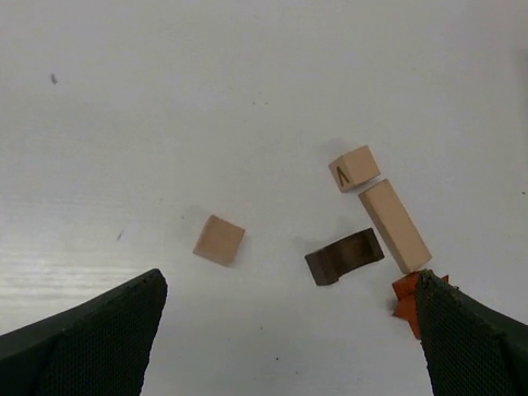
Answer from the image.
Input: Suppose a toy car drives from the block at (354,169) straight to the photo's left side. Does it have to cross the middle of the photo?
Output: yes
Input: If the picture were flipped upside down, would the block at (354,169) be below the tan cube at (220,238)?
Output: yes
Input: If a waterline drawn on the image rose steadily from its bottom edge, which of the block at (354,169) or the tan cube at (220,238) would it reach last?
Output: the block
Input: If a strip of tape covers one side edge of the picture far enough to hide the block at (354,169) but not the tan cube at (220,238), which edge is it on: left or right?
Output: right
